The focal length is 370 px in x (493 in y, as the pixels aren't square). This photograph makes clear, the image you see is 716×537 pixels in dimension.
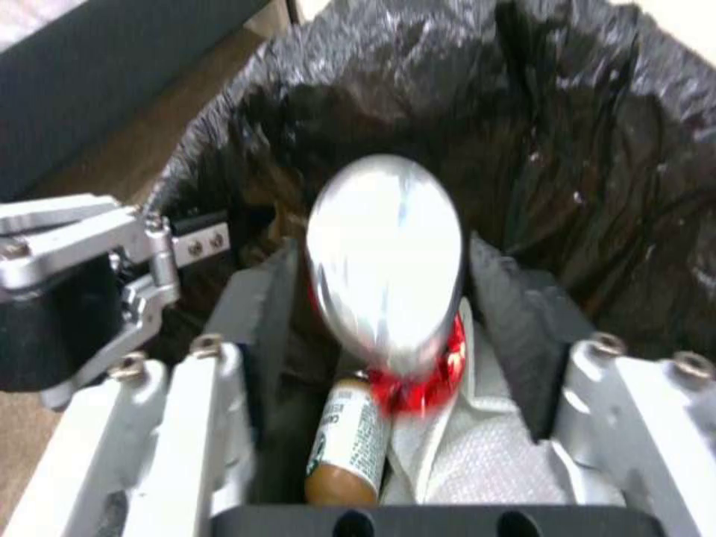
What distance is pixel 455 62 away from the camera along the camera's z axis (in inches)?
5.70

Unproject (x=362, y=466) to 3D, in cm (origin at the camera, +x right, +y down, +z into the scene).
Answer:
(0.1, 10.2, 24.6)

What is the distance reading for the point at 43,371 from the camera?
0.380 feet

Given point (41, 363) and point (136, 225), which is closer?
point (41, 363)

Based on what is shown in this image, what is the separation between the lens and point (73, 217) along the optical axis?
149 mm

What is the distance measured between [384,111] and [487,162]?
4.9cm

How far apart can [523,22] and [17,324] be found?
18.5 centimetres

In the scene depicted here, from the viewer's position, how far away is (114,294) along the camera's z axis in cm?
13.4

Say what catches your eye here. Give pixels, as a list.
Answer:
- red can (384, 262)

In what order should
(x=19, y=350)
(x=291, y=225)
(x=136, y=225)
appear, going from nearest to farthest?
(x=19, y=350), (x=136, y=225), (x=291, y=225)

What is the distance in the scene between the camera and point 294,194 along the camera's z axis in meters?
0.18

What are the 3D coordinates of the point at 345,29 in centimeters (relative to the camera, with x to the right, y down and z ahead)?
(-0.7, -7.9, 16.1)

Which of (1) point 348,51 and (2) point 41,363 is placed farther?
(1) point 348,51

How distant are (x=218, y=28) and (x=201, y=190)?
0.80 metres

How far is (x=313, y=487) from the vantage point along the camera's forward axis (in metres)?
0.25

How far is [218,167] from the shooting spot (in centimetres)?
16.3

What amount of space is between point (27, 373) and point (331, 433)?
177mm

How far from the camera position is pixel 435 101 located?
0.502 ft
